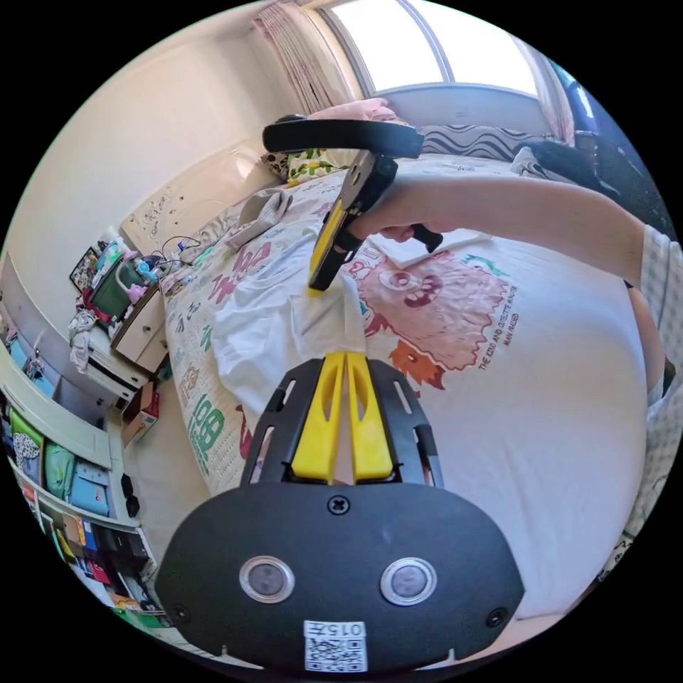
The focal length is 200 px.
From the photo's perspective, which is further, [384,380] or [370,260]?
[370,260]

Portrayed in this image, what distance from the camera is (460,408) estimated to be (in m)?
0.157

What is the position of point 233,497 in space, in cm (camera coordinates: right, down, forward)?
(-3.3, 4.5, 4.3)

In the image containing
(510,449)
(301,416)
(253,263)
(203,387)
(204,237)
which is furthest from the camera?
(204,237)

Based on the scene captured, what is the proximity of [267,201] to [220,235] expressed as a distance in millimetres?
607

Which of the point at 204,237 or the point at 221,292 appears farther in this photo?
the point at 204,237

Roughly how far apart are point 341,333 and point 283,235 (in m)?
0.451

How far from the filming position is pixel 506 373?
0.156 m

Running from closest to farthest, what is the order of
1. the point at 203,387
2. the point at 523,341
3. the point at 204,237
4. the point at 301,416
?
the point at 301,416, the point at 523,341, the point at 203,387, the point at 204,237

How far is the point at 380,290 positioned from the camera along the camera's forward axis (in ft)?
0.866

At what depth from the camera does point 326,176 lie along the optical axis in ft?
3.295

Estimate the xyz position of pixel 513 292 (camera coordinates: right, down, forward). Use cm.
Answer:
(22.0, -7.2, 19.9)

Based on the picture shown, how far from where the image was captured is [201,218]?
4.382 feet

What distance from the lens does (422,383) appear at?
18.2 cm

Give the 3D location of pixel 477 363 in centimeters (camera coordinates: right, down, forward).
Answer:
(13.2, 1.6, 17.2)

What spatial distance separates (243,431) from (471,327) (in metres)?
0.295

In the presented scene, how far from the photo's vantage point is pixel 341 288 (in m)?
0.285

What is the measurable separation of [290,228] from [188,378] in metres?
0.508

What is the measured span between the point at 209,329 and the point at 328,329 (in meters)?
0.326

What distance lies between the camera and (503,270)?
0.221 m

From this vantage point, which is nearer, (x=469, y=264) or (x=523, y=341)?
(x=523, y=341)

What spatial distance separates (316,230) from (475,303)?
0.393 metres

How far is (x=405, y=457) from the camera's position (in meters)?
0.062
